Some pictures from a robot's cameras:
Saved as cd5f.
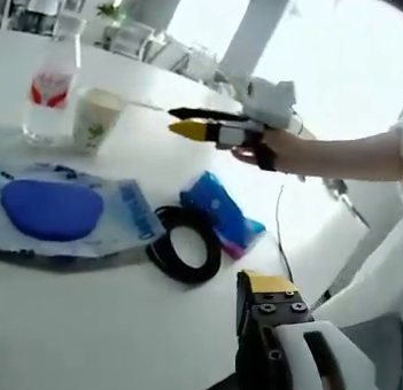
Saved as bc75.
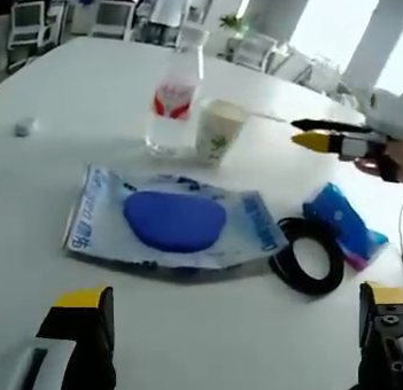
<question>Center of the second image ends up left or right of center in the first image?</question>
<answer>left</answer>
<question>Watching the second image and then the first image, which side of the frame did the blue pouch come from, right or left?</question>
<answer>right</answer>
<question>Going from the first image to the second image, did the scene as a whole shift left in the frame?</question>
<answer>no</answer>
